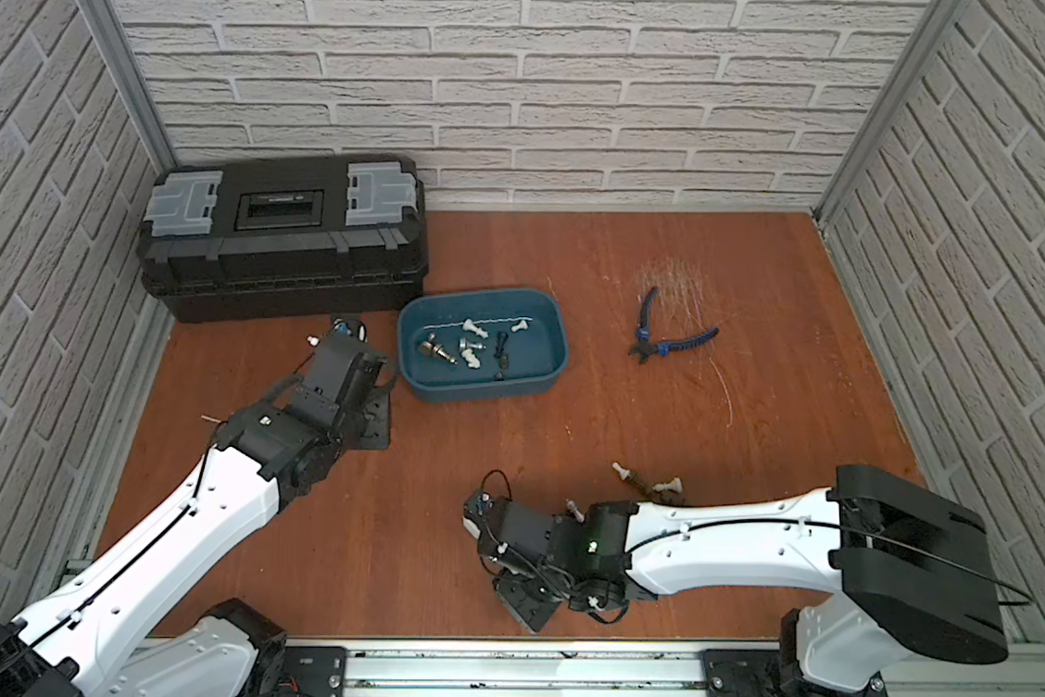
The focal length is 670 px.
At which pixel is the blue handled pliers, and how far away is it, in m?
(644, 348), 1.032 m
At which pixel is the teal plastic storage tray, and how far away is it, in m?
(458, 347), 1.024 m
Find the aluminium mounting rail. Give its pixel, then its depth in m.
(390, 688), 0.768 m
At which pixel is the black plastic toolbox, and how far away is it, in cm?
(260, 239), 94.1 cm
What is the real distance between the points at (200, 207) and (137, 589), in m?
0.643
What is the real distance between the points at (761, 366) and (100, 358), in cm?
99.7
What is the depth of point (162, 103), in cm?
109.7
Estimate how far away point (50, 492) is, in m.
0.882
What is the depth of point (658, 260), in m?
1.158
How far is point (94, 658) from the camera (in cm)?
41.0
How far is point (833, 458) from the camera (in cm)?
94.4
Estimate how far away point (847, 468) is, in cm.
48.3
